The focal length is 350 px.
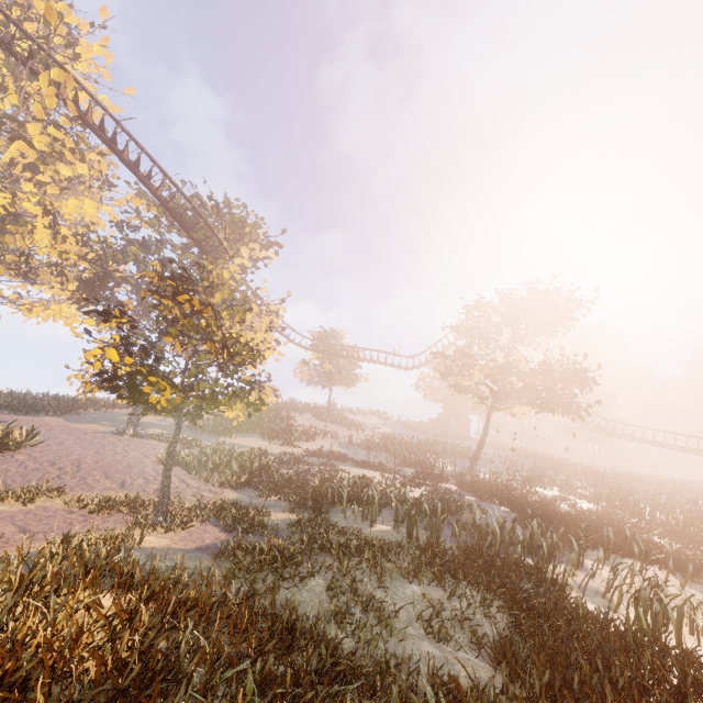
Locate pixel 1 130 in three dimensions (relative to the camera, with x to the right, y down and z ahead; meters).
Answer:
(-20.76, -13.13, 20.86)

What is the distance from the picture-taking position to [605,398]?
51281mm

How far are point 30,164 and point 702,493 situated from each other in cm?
6490

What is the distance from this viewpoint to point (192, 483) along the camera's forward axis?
45.1 ft

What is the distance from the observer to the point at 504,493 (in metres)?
23.0

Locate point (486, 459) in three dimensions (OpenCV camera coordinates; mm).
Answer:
(13375, 10754, 34938)

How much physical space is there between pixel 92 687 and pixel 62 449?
1647 centimetres

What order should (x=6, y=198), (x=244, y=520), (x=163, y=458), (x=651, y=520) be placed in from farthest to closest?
(x=6, y=198) → (x=651, y=520) → (x=163, y=458) → (x=244, y=520)

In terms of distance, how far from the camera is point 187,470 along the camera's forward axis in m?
15.3

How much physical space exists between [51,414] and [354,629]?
101 ft

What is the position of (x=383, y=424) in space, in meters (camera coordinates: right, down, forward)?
(5.09, 11.47, 55.19)

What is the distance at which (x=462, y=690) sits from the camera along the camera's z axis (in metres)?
4.02

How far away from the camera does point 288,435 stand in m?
31.4

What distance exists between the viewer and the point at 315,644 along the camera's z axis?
4855 millimetres

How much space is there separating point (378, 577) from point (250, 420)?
3003cm

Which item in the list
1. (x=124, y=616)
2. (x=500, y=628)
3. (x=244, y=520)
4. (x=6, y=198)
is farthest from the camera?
(x=6, y=198)

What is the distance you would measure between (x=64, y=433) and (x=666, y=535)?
33.5 m

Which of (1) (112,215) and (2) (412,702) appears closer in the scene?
(2) (412,702)

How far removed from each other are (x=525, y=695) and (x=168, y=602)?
4843 mm

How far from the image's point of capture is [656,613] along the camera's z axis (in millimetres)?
8250

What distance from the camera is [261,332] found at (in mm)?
11148

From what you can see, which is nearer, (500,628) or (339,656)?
(339,656)

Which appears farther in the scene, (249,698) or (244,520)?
(244,520)
